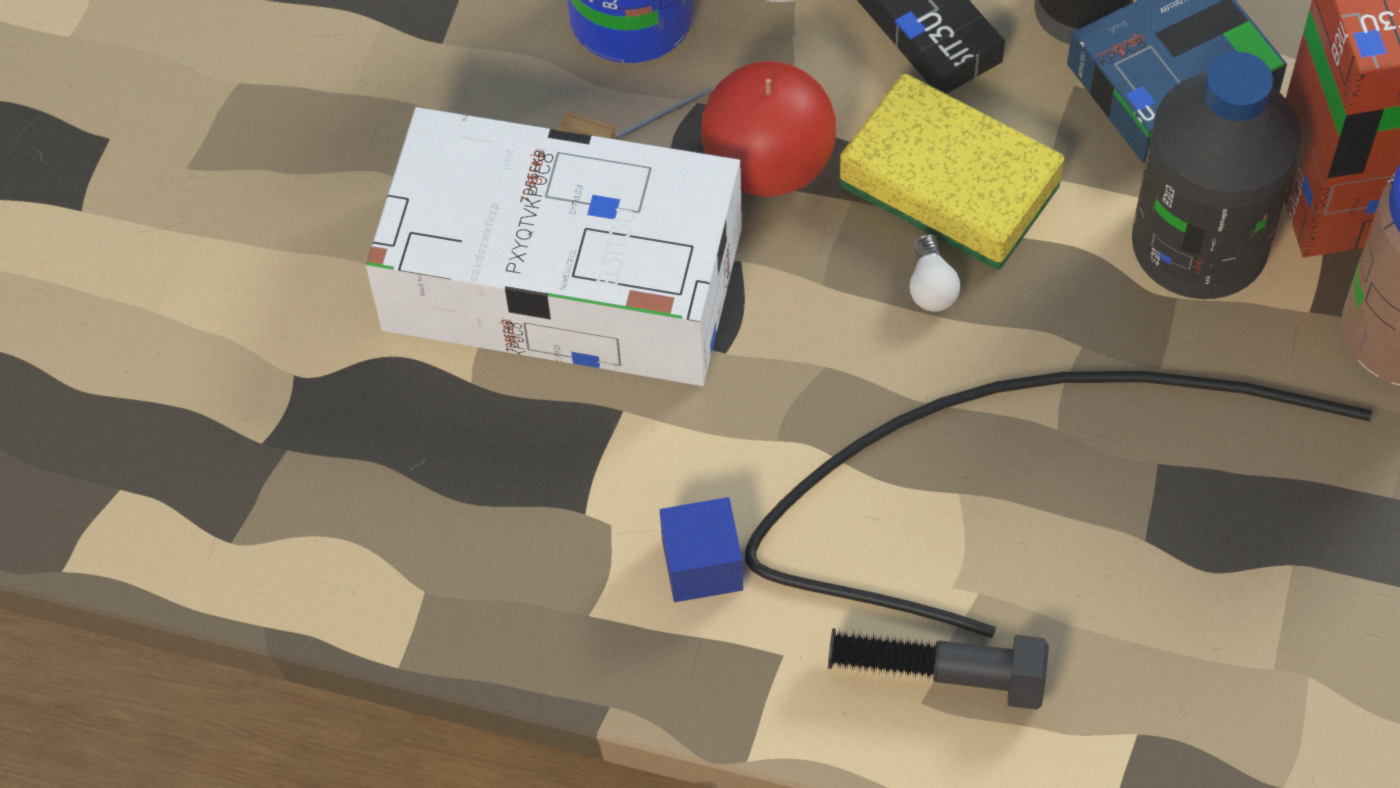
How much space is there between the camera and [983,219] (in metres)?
1.410

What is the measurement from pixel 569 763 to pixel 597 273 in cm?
79.0

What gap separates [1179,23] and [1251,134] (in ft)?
0.519

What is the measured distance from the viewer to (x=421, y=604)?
1.347 metres

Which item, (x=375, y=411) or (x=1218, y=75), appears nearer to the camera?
(x=1218, y=75)

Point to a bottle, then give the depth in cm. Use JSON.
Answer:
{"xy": [1215, 179], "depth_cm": 133.0}

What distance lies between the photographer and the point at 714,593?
134.3cm

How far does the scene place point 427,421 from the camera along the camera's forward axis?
139.5 centimetres

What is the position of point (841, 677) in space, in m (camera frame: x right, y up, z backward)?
(0.066, -0.132, -1.324)

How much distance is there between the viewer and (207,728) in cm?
209.7

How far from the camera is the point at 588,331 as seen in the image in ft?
4.513

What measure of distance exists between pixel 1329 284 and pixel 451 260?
17.20 inches

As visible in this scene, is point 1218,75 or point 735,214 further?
point 735,214

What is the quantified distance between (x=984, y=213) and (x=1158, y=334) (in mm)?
105

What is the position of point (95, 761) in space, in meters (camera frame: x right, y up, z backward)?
(-0.443, -0.270, -2.087)

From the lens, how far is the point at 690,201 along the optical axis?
54.21 inches

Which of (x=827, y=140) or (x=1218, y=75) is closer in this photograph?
(x=1218, y=75)

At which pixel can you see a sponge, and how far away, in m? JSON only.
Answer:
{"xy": [951, 171], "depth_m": 1.424}

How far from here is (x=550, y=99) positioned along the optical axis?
1486mm
